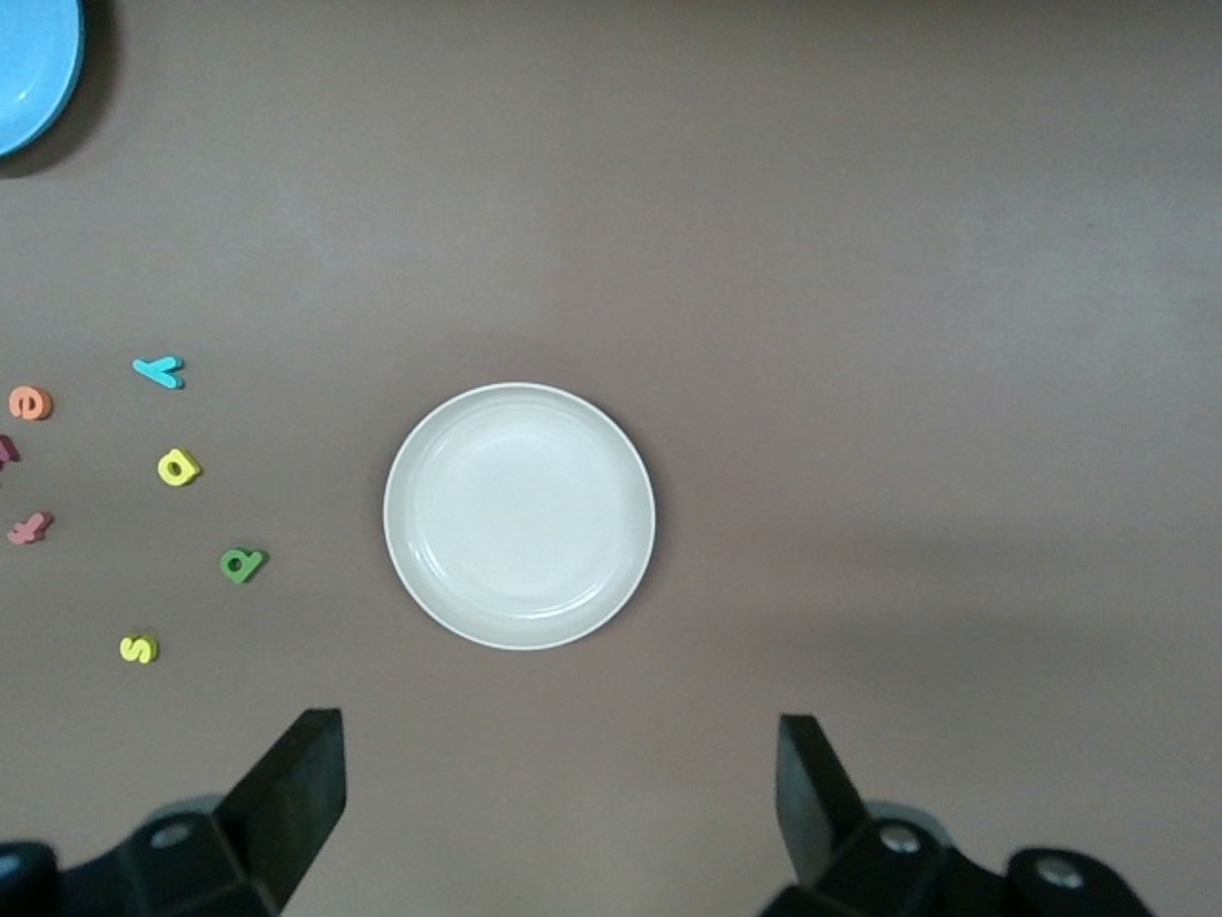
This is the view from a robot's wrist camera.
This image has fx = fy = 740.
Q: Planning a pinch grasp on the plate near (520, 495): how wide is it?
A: around 0.199 m
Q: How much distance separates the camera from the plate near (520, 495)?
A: around 0.557 m
